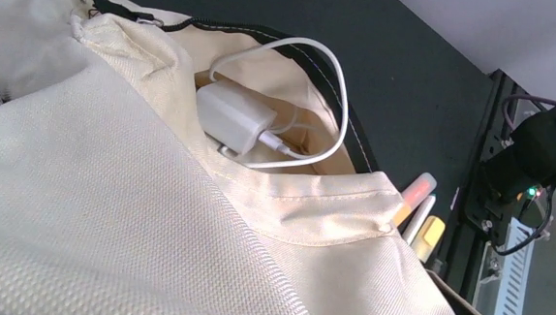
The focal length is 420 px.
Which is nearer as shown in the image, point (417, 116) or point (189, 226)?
point (189, 226)

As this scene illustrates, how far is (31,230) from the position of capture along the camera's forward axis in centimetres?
13.9

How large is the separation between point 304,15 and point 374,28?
129 millimetres

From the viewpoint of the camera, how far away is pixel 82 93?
0.569 ft

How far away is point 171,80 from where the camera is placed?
0.225 m

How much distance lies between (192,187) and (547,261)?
1.808 feet

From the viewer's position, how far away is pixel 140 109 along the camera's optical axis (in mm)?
179

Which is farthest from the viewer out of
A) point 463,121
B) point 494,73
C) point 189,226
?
point 494,73

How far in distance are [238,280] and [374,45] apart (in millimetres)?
562

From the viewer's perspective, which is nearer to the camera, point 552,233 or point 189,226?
point 189,226

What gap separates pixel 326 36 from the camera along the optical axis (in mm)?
595

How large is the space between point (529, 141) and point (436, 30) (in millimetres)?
372

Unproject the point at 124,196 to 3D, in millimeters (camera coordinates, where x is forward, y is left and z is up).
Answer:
(157, 54, -14)

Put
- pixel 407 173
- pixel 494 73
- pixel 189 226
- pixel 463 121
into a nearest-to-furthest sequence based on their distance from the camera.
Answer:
1. pixel 189 226
2. pixel 407 173
3. pixel 463 121
4. pixel 494 73

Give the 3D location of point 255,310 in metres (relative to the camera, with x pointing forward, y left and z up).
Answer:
(0.130, 0.006, -0.046)

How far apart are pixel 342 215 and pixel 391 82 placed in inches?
15.18

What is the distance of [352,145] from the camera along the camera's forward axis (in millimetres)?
284

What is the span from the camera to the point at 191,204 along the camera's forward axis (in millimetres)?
156

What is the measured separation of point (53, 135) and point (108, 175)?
26 millimetres

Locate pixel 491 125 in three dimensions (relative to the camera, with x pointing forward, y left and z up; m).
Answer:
(0.640, -0.344, 0.052)

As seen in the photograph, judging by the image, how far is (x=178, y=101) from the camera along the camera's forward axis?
0.230 metres

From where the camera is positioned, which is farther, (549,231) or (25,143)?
(549,231)

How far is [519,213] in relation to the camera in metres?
0.547
